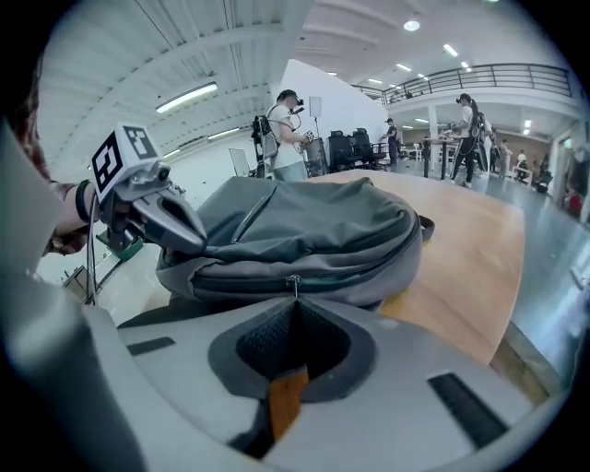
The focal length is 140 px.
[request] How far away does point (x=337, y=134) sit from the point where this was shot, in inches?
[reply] 117.3 inches
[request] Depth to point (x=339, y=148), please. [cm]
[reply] 310.9 centimetres
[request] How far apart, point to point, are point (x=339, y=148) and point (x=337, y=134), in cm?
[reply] 37.8 centimetres
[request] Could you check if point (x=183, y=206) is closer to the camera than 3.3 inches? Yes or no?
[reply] no
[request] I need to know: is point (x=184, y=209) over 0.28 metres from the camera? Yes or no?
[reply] no
